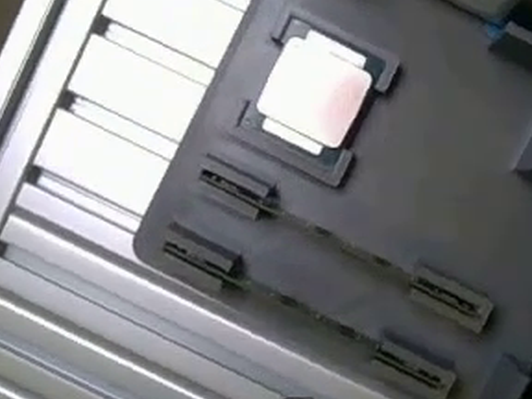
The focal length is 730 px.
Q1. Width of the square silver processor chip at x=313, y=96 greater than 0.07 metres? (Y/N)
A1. N

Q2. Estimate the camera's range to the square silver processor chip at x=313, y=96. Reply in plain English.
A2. Depth: 0.323 metres.

